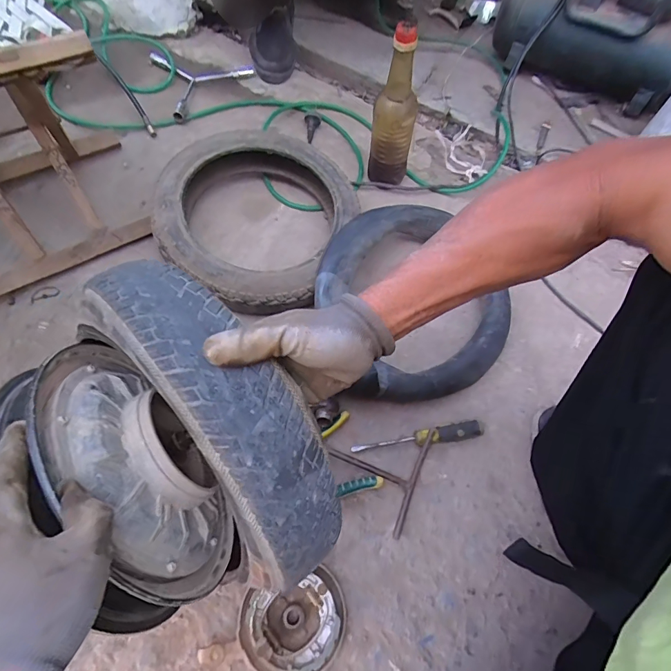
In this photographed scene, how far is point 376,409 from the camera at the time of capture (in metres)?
0.61

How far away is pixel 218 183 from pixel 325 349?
610 mm

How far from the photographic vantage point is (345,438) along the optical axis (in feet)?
1.91

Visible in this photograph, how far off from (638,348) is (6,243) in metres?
0.92

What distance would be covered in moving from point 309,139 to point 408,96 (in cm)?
25.5

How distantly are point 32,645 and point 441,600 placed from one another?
454 mm

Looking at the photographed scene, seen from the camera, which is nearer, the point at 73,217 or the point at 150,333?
the point at 150,333

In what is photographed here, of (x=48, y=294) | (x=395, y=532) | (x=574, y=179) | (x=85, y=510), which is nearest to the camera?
(x=85, y=510)

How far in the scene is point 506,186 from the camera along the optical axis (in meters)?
0.32

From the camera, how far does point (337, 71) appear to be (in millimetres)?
1045

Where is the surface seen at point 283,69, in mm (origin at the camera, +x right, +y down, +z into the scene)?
(-119, -607, 918)

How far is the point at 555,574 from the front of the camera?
0.38m

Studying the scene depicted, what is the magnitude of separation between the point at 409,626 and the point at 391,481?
16.9 cm

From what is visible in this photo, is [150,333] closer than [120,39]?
Yes

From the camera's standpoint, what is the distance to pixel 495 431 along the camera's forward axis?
0.61 metres

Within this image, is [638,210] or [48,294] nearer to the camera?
[638,210]

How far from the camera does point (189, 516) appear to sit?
377mm

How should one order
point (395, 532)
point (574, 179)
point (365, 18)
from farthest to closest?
point (365, 18) → point (395, 532) → point (574, 179)

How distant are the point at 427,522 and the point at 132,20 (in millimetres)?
1321

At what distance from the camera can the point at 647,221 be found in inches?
10.78

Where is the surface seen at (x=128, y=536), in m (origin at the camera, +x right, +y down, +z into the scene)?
(-0.158, 0.153, 0.307)

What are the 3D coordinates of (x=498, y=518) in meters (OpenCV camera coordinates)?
(0.227, 0.255, 0.561)

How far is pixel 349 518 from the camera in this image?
1.770 ft
